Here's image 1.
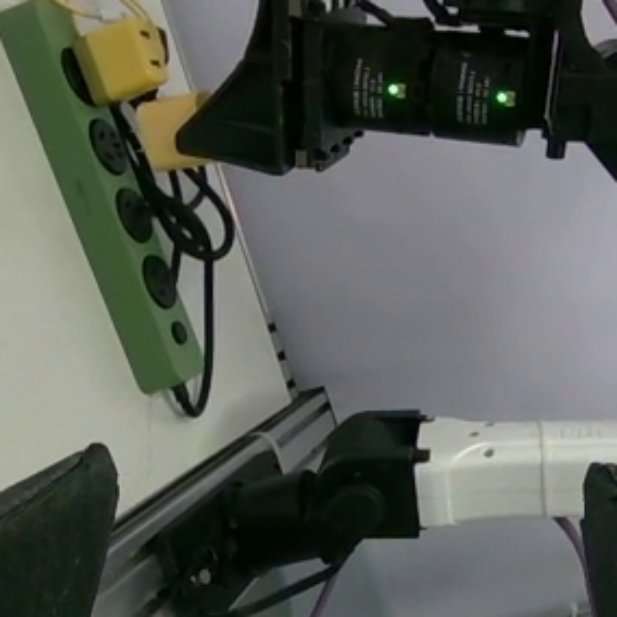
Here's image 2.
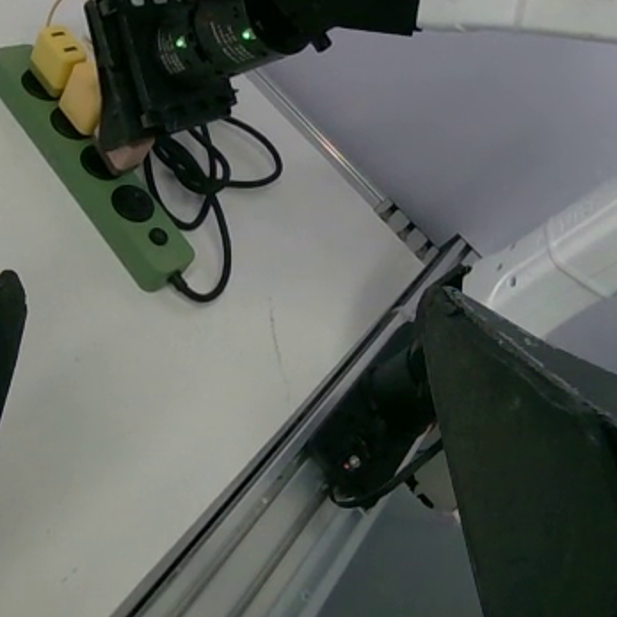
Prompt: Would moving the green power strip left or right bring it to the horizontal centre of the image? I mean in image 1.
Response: right

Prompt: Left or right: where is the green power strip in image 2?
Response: left

